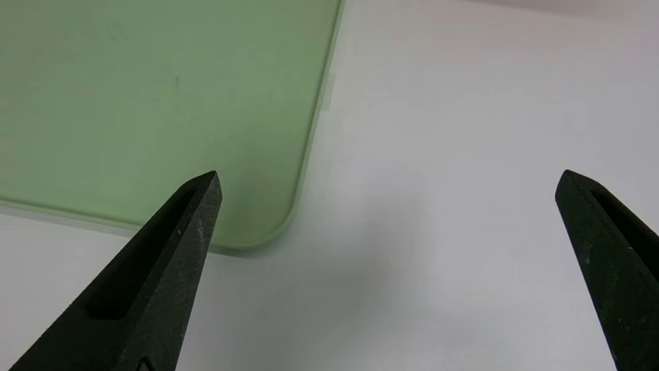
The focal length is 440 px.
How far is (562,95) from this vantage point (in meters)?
0.311

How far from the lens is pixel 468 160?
0.296 meters

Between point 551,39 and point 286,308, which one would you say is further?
point 551,39

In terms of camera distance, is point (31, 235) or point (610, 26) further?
point (610, 26)

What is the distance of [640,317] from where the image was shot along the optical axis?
7.8 centimetres

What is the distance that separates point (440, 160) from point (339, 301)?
0.115 metres

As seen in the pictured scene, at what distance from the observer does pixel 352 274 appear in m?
0.271

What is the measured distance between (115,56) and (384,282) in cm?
25.5

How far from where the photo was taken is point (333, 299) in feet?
0.874

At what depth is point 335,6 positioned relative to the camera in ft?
1.133

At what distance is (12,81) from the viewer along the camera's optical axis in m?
0.331

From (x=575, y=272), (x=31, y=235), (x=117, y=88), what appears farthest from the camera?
(x=117, y=88)

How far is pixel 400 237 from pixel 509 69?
15.4cm

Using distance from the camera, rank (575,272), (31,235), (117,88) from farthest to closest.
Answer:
1. (117,88)
2. (31,235)
3. (575,272)

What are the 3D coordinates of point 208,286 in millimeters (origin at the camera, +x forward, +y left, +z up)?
(273, 74, -62)

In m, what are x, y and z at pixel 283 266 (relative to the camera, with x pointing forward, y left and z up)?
(0.275, 0.028, -0.051)

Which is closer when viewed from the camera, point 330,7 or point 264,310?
point 264,310

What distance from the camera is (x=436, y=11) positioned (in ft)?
1.125

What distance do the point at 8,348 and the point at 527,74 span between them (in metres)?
0.383

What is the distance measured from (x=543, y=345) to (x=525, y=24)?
23.5cm

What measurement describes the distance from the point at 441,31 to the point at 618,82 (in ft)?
0.439

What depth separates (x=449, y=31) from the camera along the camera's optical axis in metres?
0.335

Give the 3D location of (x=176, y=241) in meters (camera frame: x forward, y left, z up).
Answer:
(0.093, 0.032, -0.012)
